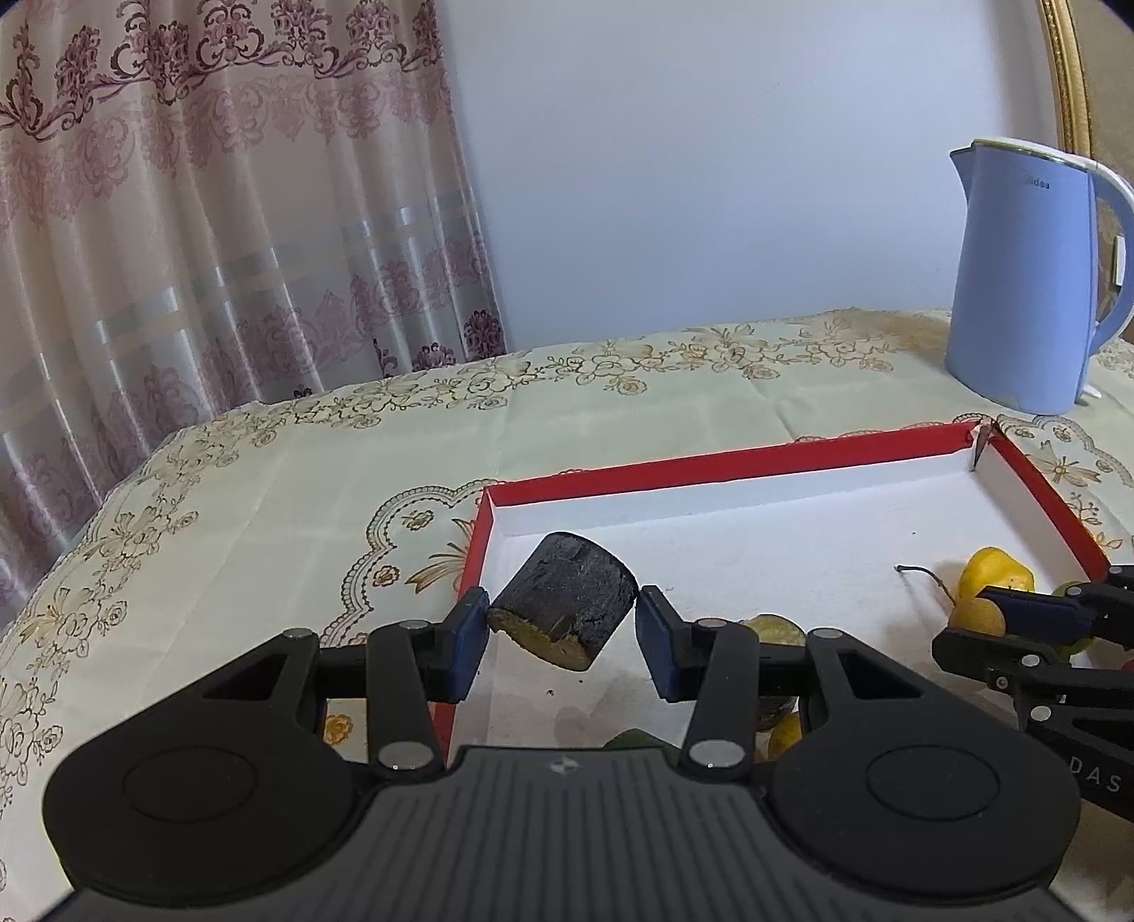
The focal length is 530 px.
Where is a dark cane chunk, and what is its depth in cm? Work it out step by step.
Location: (568, 596)
Opposite edges: (529, 651), (602, 548)
Size in pixels = √((602 − 529)² + (651 − 548)²) = 126 px
Physical size ≈ 3.5 cm
Depth = focal length × physical size / size in pixels = 530 × 3.5 / 126 = 14.7 cm
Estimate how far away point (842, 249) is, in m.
0.896
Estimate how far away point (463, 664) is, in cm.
10.7
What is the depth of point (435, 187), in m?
1.066
